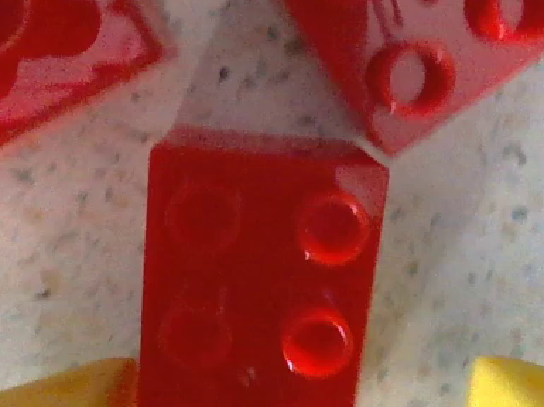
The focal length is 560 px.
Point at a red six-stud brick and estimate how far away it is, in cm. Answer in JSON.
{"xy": [259, 315], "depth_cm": 7.4}
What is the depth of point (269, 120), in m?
0.090
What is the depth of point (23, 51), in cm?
6.4
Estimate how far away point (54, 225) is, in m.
0.090
